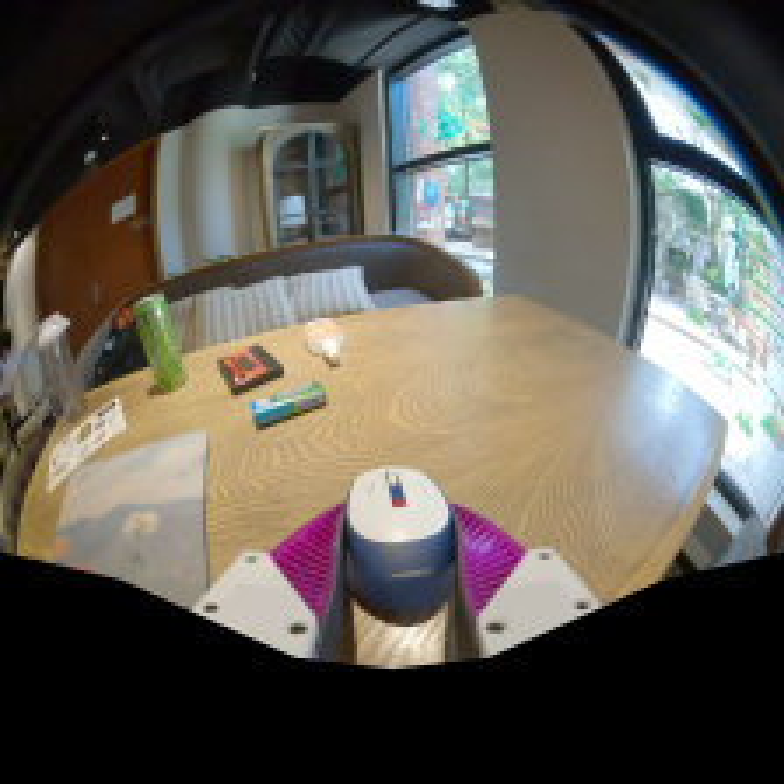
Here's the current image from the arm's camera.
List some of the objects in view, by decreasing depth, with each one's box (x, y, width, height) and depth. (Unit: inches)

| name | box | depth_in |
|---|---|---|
| arched cabinet | [256, 122, 108, 126] | 78.7 |
| brown leather sofa | [77, 234, 406, 154] | 56.2 |
| striped pillow | [287, 266, 87, 56] | 46.4 |
| striped pillow | [234, 276, 64, 60] | 43.8 |
| striped pillow | [168, 298, 28, 56] | 43.3 |
| striped pillow | [196, 287, 49, 63] | 41.0 |
| clear plastic bottle | [304, 318, 39, 50] | 17.9 |
| black and red box | [217, 346, 67, 50] | 15.6 |
| green cylindrical can | [133, 294, 56, 98] | 13.0 |

